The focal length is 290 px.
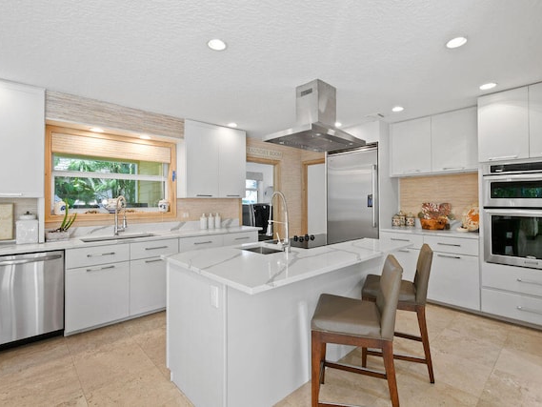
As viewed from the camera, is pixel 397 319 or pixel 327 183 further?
pixel 327 183

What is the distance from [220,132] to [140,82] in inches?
62.1

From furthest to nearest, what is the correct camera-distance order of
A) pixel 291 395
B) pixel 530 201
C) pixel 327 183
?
pixel 327 183 > pixel 530 201 > pixel 291 395

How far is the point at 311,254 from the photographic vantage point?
6.66 feet

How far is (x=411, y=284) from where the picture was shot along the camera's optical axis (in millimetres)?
2158

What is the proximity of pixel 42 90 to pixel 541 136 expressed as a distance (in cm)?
492

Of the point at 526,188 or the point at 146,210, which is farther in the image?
the point at 146,210

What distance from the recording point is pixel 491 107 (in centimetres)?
302

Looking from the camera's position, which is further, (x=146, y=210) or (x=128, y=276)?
(x=146, y=210)

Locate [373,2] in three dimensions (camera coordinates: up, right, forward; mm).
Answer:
(1162, 596, 1642)

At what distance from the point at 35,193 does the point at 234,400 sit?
2741mm

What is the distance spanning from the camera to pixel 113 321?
305 centimetres

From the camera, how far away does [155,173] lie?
413 centimetres

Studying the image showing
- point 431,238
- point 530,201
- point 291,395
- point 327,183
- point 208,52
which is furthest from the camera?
point 327,183

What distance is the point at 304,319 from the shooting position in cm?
197

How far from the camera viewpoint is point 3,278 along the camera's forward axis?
2483mm

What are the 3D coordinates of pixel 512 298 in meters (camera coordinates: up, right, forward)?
(-0.98, 2.48, 2.88)

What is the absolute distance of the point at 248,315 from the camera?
1644 millimetres

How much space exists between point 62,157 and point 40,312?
1726 millimetres

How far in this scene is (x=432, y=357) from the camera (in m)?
2.32

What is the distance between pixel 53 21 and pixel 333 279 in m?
2.58

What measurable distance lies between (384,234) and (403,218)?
20.1 inches

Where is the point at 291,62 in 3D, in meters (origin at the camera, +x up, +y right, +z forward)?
(1.16, 0.17, 2.35)
